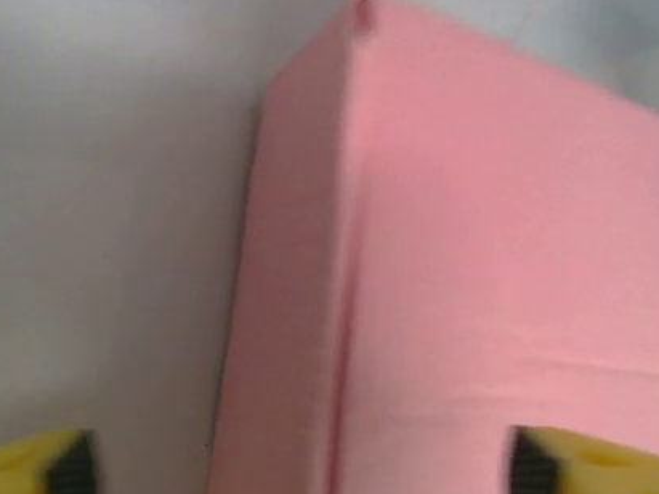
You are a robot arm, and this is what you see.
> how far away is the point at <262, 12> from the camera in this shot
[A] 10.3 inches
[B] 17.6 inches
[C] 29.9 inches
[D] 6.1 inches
D
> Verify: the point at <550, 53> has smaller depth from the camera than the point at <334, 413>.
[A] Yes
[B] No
B
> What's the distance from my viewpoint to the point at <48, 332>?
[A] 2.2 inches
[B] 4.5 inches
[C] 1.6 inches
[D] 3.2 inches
B
